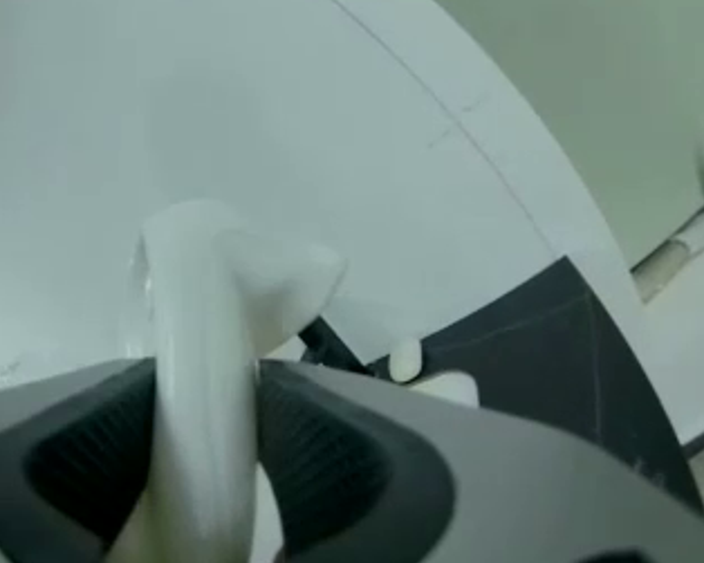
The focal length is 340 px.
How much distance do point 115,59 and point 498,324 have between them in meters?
0.814

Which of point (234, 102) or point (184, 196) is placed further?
point (184, 196)

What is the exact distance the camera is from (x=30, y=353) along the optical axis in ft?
3.555

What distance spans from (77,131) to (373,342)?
2.565 ft

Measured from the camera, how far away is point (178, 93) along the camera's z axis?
18.61 inches

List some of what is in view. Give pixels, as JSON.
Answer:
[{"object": "soap dish", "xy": [200, 398]}]

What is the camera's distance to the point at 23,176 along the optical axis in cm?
62.4

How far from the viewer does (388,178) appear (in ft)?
1.677

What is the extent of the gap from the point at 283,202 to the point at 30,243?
911 millimetres

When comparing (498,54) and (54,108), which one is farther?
(54,108)

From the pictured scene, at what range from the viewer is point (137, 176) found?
1.864 feet

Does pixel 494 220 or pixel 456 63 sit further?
pixel 494 220

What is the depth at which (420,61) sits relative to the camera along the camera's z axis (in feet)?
1.383

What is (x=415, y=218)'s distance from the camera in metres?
0.536

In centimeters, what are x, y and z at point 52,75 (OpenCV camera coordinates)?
(-66.1, -45.7, 46.4)

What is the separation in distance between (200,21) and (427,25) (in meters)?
0.358

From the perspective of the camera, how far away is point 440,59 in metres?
0.417

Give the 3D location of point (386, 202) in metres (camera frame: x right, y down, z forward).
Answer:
(0.056, -0.116, 0.531)
